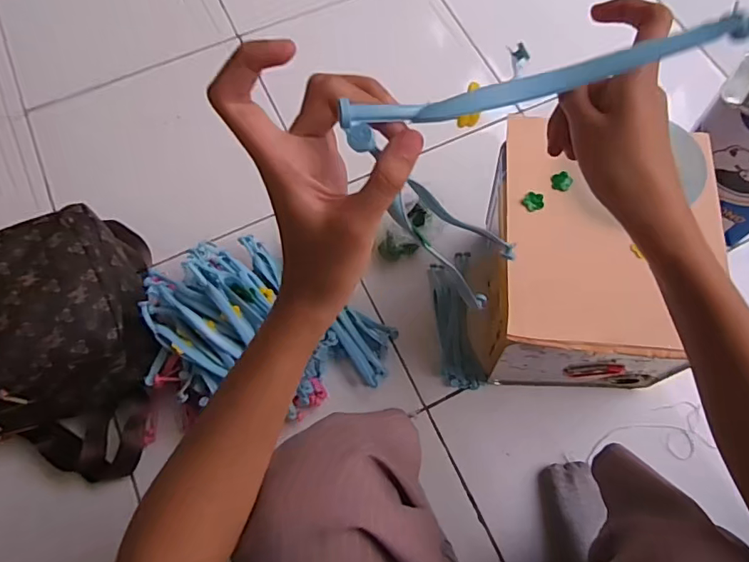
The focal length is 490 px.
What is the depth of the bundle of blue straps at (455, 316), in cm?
74.4
